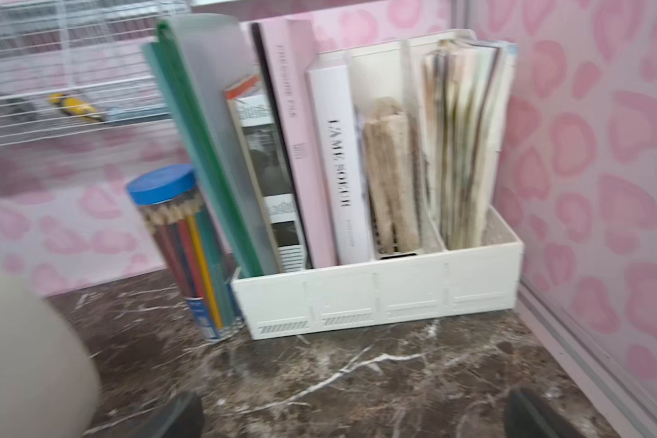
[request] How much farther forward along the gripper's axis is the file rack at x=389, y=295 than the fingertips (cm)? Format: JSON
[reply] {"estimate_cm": 24.0}
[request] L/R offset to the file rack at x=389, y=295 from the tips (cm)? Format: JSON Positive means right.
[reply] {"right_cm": 4.6}
